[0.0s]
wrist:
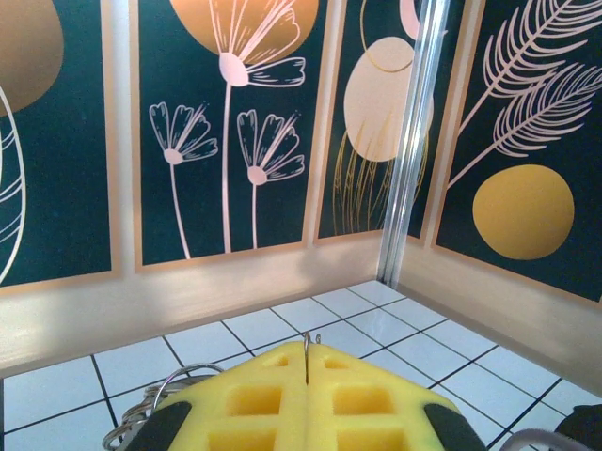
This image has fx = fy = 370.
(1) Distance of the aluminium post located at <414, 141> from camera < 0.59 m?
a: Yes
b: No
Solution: b
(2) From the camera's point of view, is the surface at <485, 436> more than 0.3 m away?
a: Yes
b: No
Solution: a
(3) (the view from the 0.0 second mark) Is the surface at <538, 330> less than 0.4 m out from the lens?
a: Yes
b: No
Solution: b
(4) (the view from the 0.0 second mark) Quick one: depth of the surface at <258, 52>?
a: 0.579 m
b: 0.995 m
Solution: a
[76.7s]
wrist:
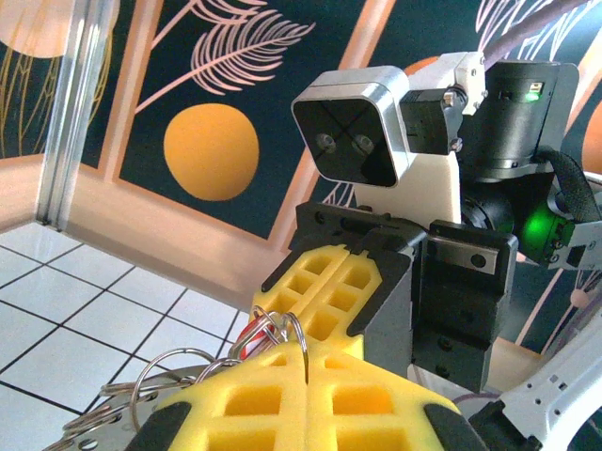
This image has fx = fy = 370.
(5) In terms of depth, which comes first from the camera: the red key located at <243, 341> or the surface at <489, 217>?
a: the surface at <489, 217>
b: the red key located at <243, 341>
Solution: b
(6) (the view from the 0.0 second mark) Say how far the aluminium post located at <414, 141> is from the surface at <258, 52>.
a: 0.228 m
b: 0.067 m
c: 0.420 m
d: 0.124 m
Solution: c
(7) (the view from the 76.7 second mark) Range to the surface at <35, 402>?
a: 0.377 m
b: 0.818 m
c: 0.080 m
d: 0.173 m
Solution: a
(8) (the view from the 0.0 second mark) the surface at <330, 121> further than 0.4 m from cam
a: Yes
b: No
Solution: a
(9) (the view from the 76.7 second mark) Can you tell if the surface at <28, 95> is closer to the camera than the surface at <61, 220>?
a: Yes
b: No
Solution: a
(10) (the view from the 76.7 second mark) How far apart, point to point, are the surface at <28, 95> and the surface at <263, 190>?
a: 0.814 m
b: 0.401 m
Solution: b
